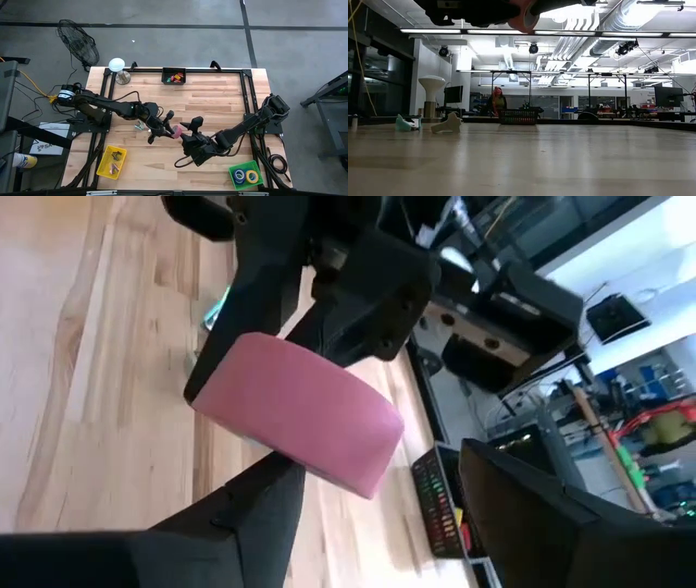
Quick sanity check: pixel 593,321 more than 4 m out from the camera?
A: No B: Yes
A: No

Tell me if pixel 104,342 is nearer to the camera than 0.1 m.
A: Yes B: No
B: No

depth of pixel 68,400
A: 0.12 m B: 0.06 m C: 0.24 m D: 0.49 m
C: 0.24 m

